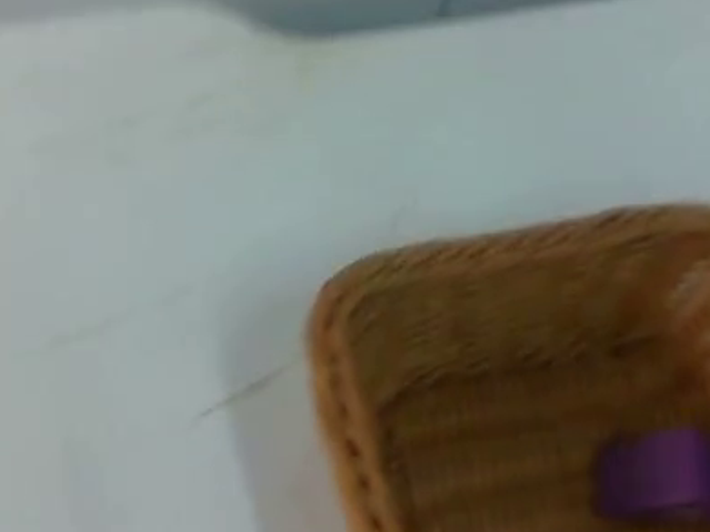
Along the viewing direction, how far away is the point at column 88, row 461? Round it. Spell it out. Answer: forty-three centimetres
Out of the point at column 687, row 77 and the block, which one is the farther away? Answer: the point at column 687, row 77
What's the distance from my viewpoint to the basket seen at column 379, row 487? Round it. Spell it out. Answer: thirty-seven centimetres
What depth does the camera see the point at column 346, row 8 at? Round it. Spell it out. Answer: fifty-nine centimetres
